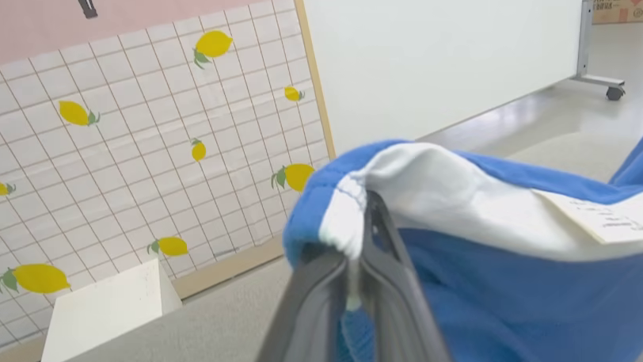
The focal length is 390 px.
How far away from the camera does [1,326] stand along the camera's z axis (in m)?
0.829

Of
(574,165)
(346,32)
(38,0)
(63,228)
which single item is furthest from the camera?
(346,32)

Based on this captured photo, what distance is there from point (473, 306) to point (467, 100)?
1.317 metres

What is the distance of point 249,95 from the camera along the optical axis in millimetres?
854

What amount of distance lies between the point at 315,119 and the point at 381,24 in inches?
14.93

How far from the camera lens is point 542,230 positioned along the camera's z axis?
0.115 m

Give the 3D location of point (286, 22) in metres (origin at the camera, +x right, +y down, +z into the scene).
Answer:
(-0.077, -0.338, 0.827)

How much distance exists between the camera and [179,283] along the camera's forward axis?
962 mm

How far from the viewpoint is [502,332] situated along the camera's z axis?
0.147 metres

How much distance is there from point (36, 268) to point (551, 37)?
1.708 metres

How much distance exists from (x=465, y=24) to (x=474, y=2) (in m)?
0.070

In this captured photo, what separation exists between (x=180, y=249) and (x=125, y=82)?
394mm

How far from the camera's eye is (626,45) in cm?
202.4

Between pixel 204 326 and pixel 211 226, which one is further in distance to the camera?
pixel 211 226

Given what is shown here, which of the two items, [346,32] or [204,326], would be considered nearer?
[204,326]

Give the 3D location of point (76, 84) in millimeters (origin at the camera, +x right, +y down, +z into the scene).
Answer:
(-450, -178, 717)

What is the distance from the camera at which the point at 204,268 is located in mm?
977

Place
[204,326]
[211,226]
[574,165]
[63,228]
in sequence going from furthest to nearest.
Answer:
[211,226] → [63,228] → [574,165] → [204,326]

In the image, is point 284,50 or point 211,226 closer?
point 284,50

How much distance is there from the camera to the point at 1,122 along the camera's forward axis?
69.2 centimetres

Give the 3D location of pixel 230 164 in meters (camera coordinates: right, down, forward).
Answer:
(-0.210, -0.039, 0.898)

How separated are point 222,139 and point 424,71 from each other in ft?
2.266

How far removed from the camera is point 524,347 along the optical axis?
0.152m
